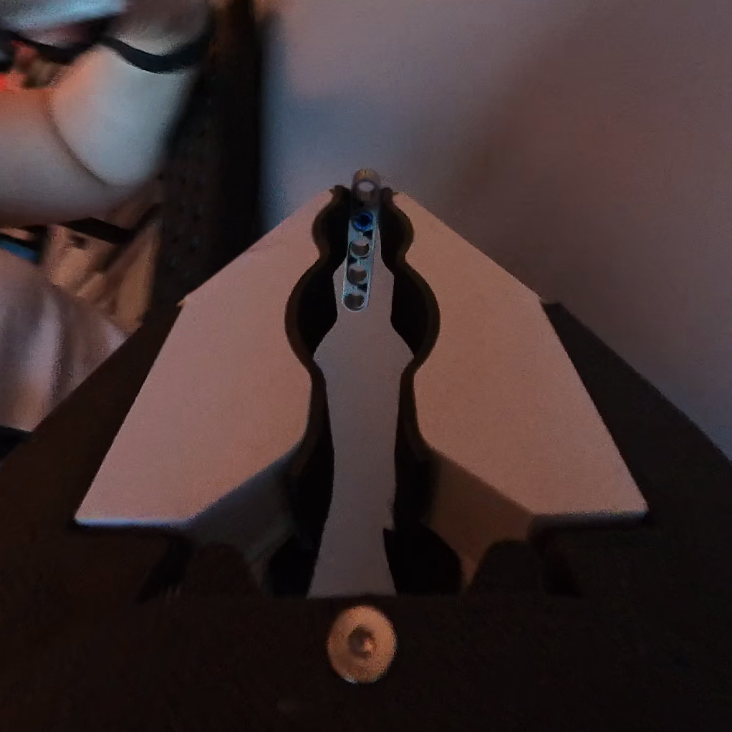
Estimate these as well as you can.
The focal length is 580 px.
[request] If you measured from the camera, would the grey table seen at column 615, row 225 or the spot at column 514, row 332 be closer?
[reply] The spot at column 514, row 332.
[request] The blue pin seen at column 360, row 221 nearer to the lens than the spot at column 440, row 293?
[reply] No.
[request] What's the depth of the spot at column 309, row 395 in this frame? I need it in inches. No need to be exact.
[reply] 3 inches.
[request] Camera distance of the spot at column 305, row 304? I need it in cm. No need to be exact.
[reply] 10 centimetres.
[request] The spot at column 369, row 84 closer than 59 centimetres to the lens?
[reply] Yes.
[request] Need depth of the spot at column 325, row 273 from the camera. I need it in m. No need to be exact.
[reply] 0.10 metres.
